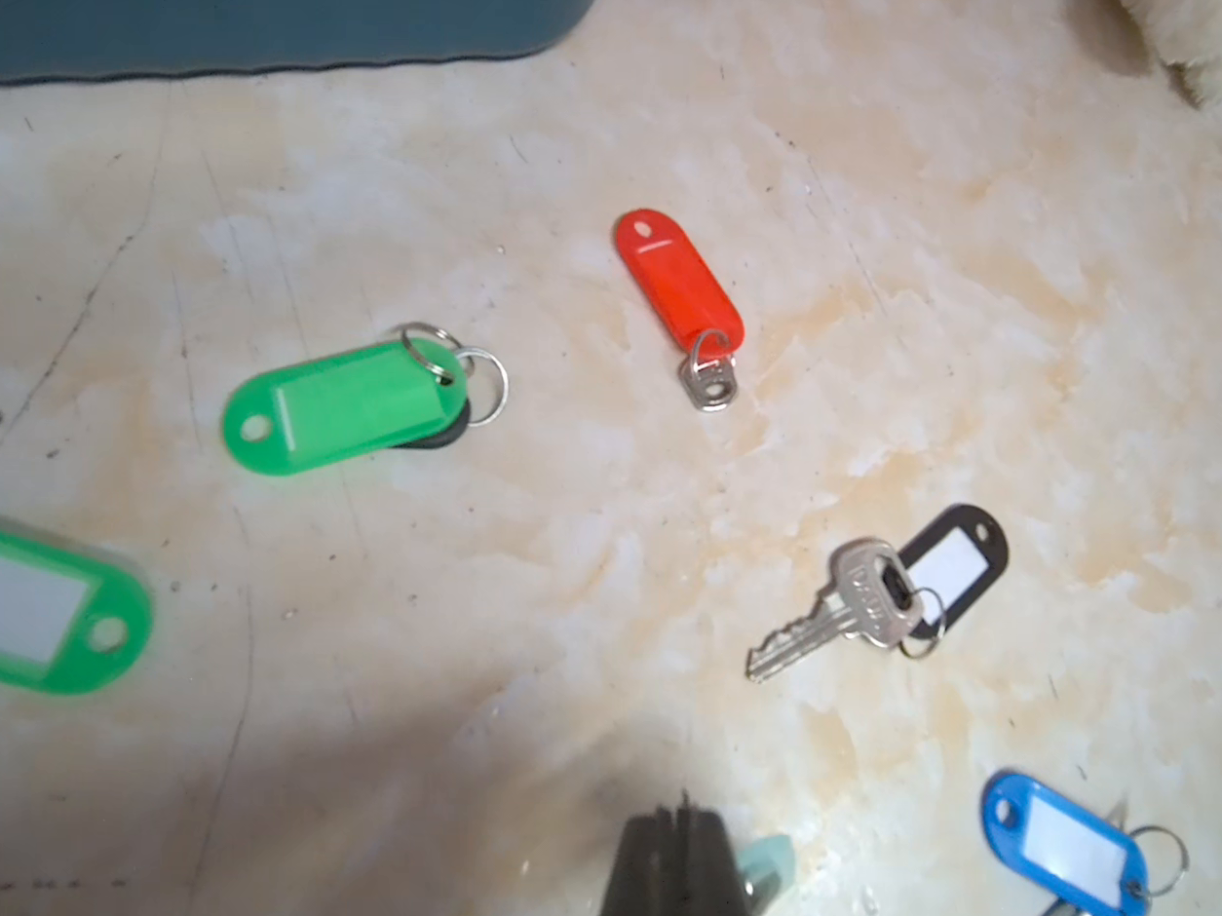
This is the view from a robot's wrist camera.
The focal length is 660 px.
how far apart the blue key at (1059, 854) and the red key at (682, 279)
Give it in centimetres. I get 17.1 centimetres.
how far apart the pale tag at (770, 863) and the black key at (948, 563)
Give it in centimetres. I get 9.1 centimetres.
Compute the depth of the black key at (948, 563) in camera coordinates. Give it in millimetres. 188 millimetres or so.
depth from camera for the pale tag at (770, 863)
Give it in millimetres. It's about 146 millimetres away.
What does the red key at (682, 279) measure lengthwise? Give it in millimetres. It's 58 millimetres long.
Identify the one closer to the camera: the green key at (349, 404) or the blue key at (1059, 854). The green key is closer to the camera.
